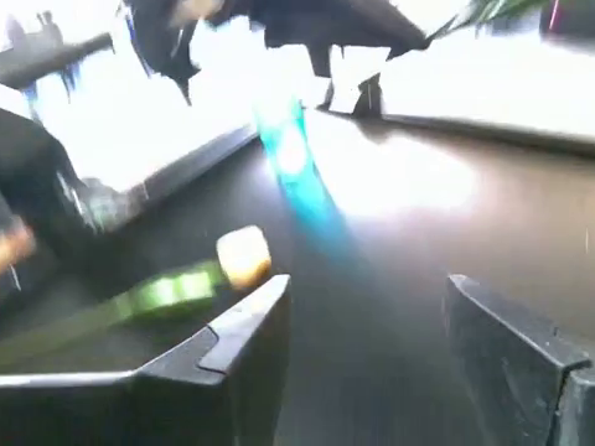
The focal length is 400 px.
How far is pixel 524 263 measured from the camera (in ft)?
1.010

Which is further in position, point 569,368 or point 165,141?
point 165,141

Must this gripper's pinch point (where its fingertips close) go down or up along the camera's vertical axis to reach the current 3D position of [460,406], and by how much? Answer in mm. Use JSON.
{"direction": "down", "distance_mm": 98}

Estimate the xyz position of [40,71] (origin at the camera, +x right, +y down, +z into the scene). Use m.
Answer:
(-0.454, -0.270, 0.758)

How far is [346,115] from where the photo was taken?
1.911 feet

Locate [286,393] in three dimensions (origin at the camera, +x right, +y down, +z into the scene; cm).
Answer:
(-0.7, 12.2, 28.9)

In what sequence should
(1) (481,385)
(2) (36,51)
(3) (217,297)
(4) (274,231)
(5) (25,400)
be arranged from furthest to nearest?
(2) (36,51) → (4) (274,231) → (3) (217,297) → (1) (481,385) → (5) (25,400)

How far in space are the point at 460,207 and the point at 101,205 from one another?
1.327 feet

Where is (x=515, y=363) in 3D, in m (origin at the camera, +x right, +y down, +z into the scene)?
(0.039, 0.025, 0.069)

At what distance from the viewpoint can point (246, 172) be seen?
54.6 cm

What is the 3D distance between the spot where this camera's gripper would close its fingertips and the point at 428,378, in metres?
0.191

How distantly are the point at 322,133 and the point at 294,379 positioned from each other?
0.371m

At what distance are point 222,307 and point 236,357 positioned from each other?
1.042 ft

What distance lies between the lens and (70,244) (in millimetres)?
464

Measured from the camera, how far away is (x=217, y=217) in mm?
485

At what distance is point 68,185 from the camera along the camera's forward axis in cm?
45.4

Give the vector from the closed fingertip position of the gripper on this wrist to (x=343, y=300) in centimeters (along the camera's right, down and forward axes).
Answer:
(1.8, 4.6, 22.8)

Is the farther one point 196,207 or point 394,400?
point 196,207

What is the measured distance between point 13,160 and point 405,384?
0.398 meters

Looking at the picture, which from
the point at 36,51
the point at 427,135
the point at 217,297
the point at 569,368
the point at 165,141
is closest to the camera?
the point at 569,368

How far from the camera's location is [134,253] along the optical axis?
1.571ft

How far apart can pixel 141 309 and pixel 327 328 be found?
0.181 metres

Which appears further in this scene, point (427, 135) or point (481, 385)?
point (427, 135)

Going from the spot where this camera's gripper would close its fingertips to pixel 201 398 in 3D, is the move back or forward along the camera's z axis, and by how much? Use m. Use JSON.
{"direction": "back", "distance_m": 0.057}

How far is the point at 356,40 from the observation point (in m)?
0.192

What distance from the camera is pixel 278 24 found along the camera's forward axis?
19.9 cm

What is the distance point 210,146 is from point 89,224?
0.649 feet
